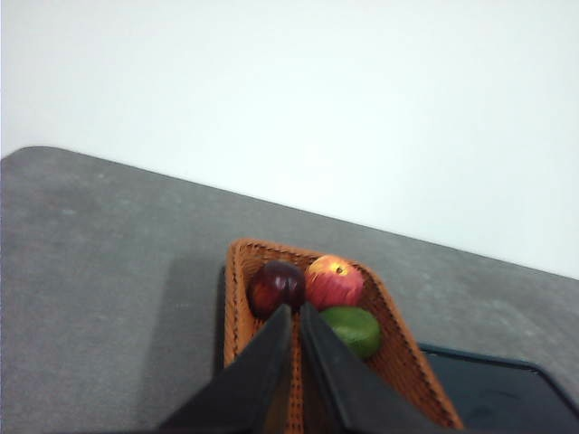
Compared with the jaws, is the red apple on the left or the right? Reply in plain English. Right, judging by the image.
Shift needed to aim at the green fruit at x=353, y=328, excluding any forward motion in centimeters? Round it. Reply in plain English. Needs 6 centimeters to the right and 18 centimeters down to point at the green fruit at x=353, y=328.
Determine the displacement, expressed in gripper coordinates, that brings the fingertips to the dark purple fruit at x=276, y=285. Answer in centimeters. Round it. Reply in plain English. The TCP reaches the dark purple fruit at x=276, y=285 after a tool-frame translation of 2 centimeters to the left, 15 centimeters down and 27 centimeters forward.
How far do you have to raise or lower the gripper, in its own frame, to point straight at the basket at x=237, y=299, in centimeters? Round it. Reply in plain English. The gripper's vertical error to the basket at x=237, y=299, expressed in its own frame, is 14 centimeters down.
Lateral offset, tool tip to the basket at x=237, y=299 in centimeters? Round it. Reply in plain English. 6 centimeters to the left to line up with the basket.
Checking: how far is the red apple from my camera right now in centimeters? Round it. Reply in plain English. I'd say 45 centimeters.
